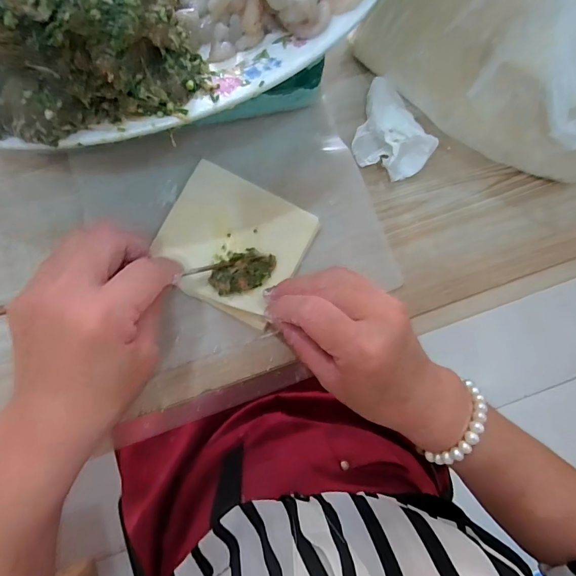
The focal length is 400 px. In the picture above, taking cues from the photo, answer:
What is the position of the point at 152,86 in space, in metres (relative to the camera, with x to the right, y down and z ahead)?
(-0.066, -0.099, 0.196)

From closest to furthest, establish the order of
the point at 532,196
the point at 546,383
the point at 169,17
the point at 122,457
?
the point at 169,17 → the point at 532,196 → the point at 122,457 → the point at 546,383

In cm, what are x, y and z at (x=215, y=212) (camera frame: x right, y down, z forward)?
(-5.3, -5.6, 29.5)

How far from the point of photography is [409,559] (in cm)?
24.2

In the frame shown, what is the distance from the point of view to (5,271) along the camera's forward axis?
0.289 metres

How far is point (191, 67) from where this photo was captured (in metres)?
0.210

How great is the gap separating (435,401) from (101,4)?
0.273 m

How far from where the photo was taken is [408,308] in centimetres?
29.7

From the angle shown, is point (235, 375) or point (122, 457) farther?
point (122, 457)

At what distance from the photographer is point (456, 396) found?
0.266m

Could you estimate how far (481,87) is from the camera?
24.4 centimetres

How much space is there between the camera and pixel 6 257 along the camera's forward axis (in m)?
0.290

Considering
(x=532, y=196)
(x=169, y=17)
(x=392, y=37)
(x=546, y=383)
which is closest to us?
(x=169, y=17)

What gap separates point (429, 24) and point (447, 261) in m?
0.156

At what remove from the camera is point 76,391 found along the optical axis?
199mm

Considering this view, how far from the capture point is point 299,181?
0.304 meters

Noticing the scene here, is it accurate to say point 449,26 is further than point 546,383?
No

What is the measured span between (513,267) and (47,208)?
0.354 meters

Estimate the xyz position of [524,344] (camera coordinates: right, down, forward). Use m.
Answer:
(0.714, 0.171, 1.210)

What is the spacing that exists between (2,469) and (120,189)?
19.2 cm

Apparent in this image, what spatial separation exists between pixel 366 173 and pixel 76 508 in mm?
1031

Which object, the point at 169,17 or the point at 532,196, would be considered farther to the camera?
the point at 532,196

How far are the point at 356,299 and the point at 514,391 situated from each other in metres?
1.279
